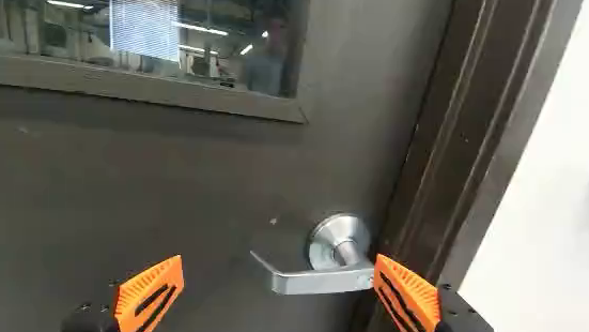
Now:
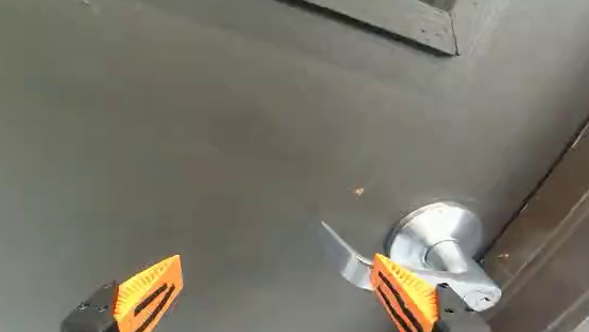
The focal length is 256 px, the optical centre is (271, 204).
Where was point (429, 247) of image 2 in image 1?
[334, 249]
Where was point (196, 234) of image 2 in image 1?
hidden
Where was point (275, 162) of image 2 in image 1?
[203, 214]
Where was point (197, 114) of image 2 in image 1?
[132, 192]
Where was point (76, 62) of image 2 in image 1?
[24, 174]
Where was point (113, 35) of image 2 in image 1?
[54, 150]
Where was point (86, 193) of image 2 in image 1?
[45, 273]
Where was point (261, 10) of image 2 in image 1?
[166, 116]
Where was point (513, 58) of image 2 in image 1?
[345, 115]
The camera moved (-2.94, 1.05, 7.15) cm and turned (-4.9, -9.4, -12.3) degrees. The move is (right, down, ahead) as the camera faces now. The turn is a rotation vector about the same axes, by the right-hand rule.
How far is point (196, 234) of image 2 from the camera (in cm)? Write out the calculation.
In image 1: hidden, so can't triangulate
Depth by eye ≈ 24.2 cm
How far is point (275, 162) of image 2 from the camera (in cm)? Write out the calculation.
In image 1: (203, 214)
Lens distortion: small
Corrected for the turn = (203, 214) rotated by (4.9, 9.4, 12.3) degrees = (248, 182)
Shift in x = 248 - 275 = -27 px
Pixels from centre = 248 - 271 = -23 px
Depth = (focal length * move right - pixels from centre * move ahead) / shift = (256 * (-2.94) - (-23) * 7.15) / (-27) = (-752.64 - (-164.45)) / (-27) = -588.19 / (-27) = 21.8 cm
